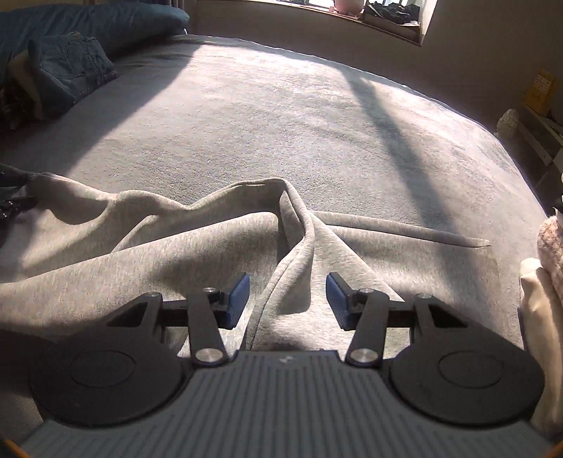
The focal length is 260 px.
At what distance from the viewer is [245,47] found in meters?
0.741

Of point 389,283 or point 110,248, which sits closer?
point 110,248

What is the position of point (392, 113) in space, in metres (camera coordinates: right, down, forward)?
(0.251, -0.250, 0.552)

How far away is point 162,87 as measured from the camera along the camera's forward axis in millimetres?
471

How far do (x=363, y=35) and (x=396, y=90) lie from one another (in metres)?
0.800

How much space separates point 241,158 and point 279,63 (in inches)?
18.93

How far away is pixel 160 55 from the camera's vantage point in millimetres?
627

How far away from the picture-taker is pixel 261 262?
19.8cm

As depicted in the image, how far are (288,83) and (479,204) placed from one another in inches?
19.18

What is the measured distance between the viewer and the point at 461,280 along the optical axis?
0.861 feet

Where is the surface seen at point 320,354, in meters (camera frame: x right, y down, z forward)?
(0.008, 0.033, 0.058)

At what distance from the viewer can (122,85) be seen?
1.566 ft

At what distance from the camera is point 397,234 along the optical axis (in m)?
0.290

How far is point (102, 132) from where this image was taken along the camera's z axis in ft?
1.129

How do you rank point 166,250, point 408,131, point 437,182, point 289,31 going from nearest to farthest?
point 166,250 → point 437,182 → point 408,131 → point 289,31

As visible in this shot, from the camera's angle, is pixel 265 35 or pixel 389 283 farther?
pixel 265 35

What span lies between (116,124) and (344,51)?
4.448ft

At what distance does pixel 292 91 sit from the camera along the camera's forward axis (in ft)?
1.722

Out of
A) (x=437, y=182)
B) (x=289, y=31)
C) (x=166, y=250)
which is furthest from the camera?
(x=289, y=31)

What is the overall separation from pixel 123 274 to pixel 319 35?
5.144ft

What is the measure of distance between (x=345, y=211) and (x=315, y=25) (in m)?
1.420

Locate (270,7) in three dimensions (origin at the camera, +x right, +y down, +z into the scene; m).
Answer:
(-0.096, -1.254, 1.186)

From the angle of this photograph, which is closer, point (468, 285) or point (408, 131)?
point (468, 285)
